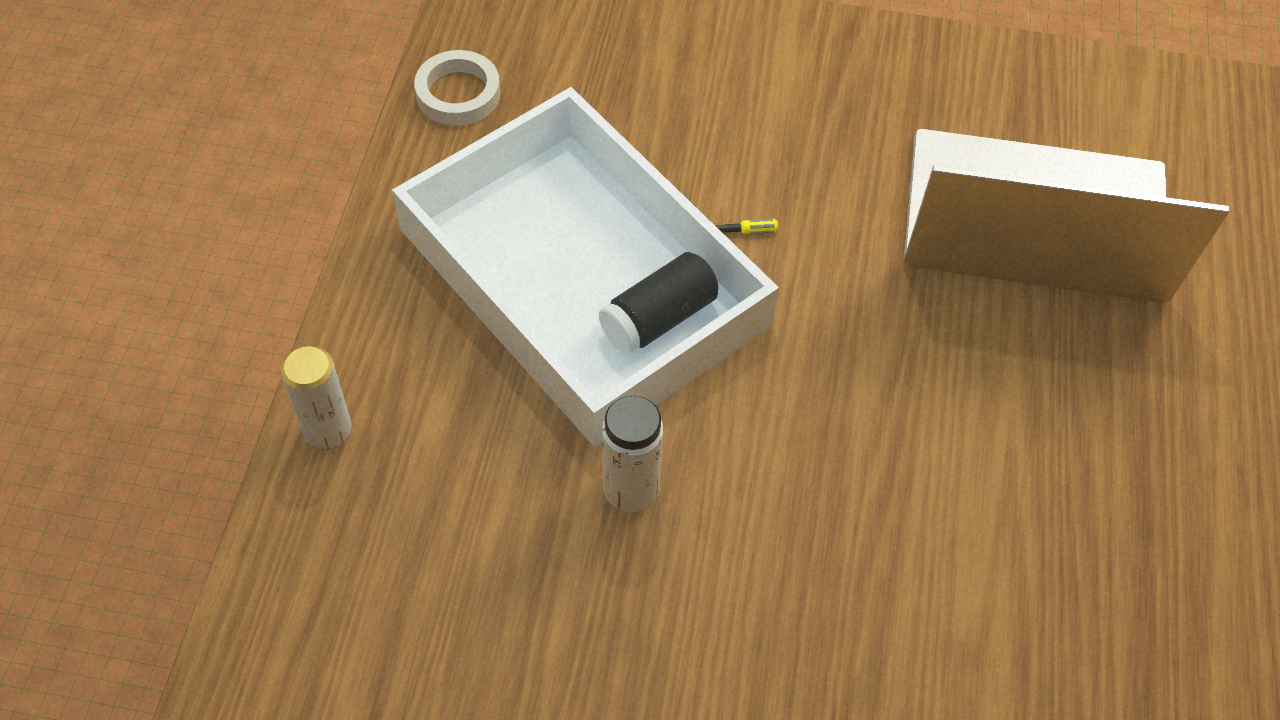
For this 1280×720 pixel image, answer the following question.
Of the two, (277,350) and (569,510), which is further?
(277,350)

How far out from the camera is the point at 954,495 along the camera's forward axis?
156.9cm

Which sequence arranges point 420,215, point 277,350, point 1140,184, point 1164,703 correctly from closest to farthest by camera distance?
1. point 1164,703
2. point 420,215
3. point 1140,184
4. point 277,350

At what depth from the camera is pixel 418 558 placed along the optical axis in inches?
59.81

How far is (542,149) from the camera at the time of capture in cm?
180.7

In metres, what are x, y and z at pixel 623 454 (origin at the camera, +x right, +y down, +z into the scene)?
(-0.016, 0.093, 1.441)

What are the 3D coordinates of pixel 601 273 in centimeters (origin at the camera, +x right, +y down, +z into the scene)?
(-4.5, -10.2, 171.5)

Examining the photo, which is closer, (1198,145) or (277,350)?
(1198,145)

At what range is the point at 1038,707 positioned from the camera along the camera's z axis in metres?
1.444

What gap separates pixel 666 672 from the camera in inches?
57.38

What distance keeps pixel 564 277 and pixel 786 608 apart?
476mm

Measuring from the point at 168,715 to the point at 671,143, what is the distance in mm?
892

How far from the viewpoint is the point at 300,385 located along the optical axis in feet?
4.838

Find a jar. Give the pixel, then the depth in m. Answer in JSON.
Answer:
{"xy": [659, 302], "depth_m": 1.620}

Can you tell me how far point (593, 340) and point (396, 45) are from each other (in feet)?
5.325

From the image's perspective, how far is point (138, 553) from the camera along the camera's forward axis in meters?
2.448

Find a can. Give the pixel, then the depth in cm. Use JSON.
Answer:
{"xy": [316, 397], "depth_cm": 149.2}

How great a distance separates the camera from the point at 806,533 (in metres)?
1.542

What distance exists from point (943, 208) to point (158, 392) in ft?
5.186
